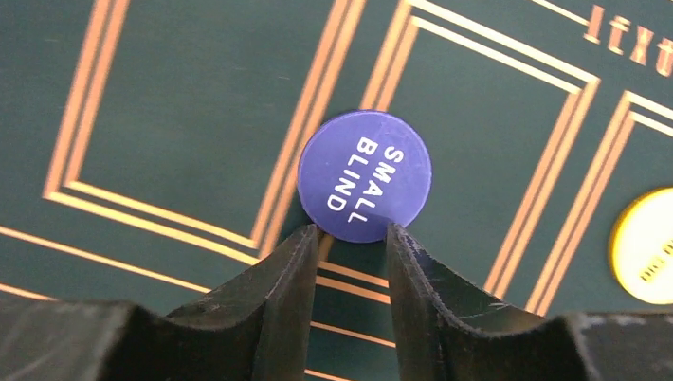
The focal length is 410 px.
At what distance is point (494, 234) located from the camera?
157mm

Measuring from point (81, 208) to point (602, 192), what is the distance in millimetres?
193

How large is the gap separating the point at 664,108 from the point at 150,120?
0.623 ft

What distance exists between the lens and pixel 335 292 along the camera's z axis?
15.7 centimetres

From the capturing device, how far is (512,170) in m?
0.153

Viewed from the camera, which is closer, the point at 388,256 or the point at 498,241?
the point at 388,256

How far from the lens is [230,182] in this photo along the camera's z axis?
147mm

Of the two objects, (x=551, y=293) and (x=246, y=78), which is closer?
(x=246, y=78)

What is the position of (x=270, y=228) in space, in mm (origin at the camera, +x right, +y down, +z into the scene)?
(-24, 14, 151)

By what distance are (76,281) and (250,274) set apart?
0.300 ft

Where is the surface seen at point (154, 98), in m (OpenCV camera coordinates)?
(-0.061, -0.031, 0.139)

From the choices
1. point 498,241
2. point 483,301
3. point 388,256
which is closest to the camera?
point 483,301

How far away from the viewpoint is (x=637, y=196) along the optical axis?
158 millimetres

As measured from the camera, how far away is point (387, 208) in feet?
0.479

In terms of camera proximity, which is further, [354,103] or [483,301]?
[354,103]

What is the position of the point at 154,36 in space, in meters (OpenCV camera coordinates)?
(-0.060, -0.051, 0.136)

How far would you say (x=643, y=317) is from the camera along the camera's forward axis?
0.032 m

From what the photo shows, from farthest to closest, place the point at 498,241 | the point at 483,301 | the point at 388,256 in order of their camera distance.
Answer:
the point at 498,241
the point at 388,256
the point at 483,301

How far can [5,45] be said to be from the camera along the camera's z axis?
0.133 meters

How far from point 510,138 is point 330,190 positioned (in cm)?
7.0

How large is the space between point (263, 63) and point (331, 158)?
0.040 metres

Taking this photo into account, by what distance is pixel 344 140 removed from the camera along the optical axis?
0.459ft

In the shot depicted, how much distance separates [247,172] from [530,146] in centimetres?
10.4
